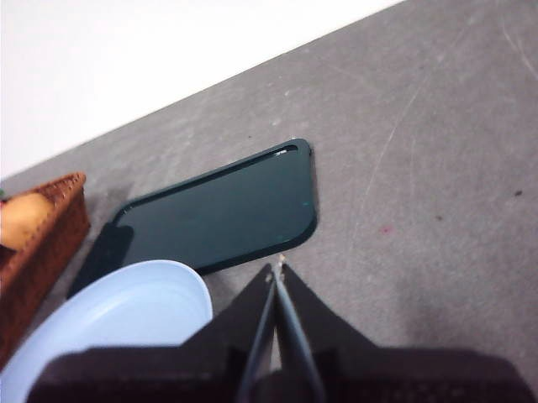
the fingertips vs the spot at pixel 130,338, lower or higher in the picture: higher
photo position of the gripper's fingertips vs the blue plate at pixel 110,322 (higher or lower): higher
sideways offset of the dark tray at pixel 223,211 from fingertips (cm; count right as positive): -5.4
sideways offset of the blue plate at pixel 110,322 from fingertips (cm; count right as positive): -14.5
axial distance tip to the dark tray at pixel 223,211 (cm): 24.5
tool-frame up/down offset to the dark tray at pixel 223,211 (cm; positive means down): +8.0
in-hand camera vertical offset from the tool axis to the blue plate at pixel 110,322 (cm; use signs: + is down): +15.0
